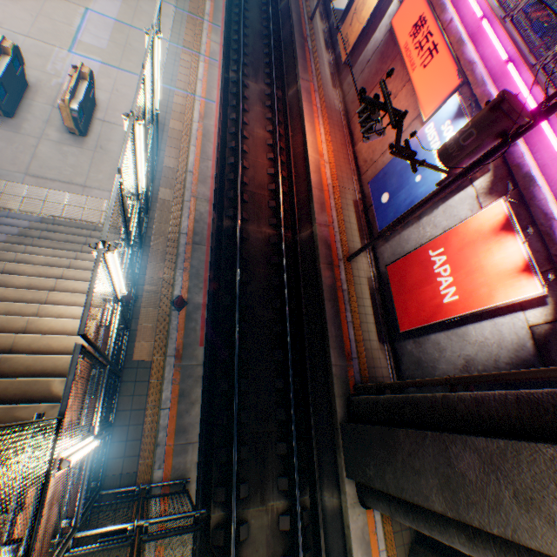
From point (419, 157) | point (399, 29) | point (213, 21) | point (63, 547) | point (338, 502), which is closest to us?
point (63, 547)

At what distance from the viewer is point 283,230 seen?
12.5 metres

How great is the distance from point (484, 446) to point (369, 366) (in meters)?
5.34

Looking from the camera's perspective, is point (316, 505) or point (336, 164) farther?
point (336, 164)

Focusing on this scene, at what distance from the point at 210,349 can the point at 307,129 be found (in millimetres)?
12100

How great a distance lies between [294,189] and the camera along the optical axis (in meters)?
14.0

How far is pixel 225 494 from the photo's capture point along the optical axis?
26.9ft

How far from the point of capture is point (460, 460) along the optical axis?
5555mm

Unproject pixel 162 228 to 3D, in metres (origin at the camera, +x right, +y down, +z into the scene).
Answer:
(-3.93, -1.69, 9.43)

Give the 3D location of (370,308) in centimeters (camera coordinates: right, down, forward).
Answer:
(383, 125, 1162)

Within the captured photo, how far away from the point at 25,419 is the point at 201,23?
18.8m

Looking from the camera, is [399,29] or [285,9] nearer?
[399,29]

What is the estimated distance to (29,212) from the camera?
316 inches

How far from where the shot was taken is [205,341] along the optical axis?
30.2ft

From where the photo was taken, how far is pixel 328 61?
18.3m

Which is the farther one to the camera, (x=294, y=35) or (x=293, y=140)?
(x=294, y=35)

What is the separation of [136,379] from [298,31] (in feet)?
73.1

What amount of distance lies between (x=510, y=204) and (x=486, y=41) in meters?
6.07

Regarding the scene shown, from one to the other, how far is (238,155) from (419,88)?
26.2 ft

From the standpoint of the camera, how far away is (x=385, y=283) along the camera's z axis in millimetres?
11781

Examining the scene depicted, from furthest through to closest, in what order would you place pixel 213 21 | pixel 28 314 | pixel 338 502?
1. pixel 213 21
2. pixel 338 502
3. pixel 28 314

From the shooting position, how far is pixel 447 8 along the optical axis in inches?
402

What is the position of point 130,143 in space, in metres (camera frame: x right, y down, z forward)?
(-2.61, -2.39, 4.92)
